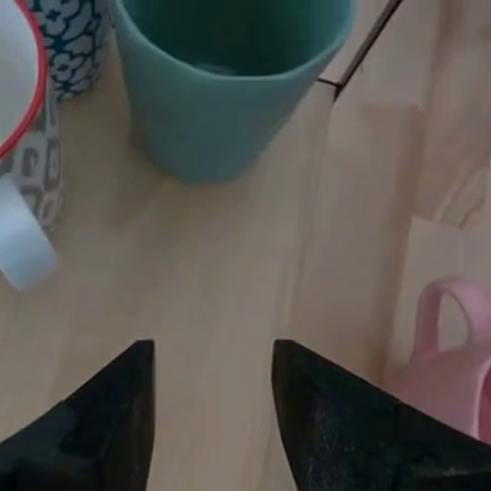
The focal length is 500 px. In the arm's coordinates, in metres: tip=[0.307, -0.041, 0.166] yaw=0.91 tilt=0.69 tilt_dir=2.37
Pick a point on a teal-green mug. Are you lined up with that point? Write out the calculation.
Teal-green mug: at (225, 58)
Going straight down, the gripper lands at: (166, 416)
Error right in the image ~ 0.025 m
Error up in the image ~ 0.179 m
Image right, in the arm's axes = (cos(yaw), sin(yaw)) = (cos(0.91), sin(0.91)) = (0.614, 0.790)
Image up, in the arm's axes = (-sin(yaw), cos(yaw)) = (-0.790, 0.614)
Move = error right * image right + error up * image up = 0.025 * (0.614, 0.790) + 0.179 * (-0.790, 0.614) = (-0.126, 0.130) m
Target = tip + move = (0.307, -0.041) + (-0.126, 0.130) = (0.181, 0.089) m
Length of the move = sqrt((-0.126)**2 + 0.130**2) = 0.181 m
Lined up (within 0.02 m)? 0.181 >= 0.02, so no
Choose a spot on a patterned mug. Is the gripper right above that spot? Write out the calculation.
Patterned mug: at (69, 45)
Going straight down, the gripper lands at: (166, 416)
Error right in the image ~ -0.052 m
Error up in the image ~ 0.151 m
Image right, in the arm's axes = (cos(yaw), sin(yaw)) = (cos(0.91), sin(0.91)) = (0.614, 0.790)
Image up, in the arm's axes = (-sin(yaw), cos(yaw)) = (-0.790, 0.614)
Move = error right * image right + error up * image up = -0.052 * (0.614, 0.790) + 0.151 * (-0.790, 0.614) = (-0.151, 0.052) m
Target = tip + move = (0.307, -0.041) + (-0.151, 0.052) = (0.156, 0.011) m
Length of the move = sqrt((-0.151)**2 + 0.052**2) = 0.160 m
Lined up (within 0.02 m)? 0.160 >= 0.02, so no
